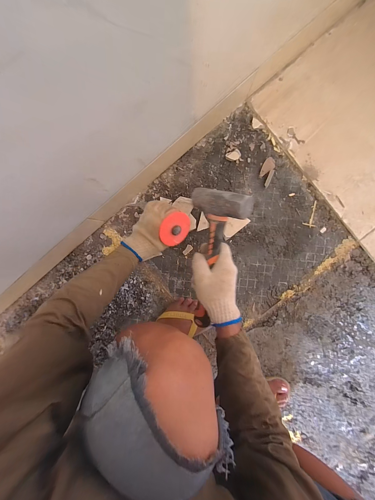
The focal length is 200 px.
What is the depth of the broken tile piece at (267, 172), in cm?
54.6
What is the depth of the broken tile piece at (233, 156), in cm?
55.0
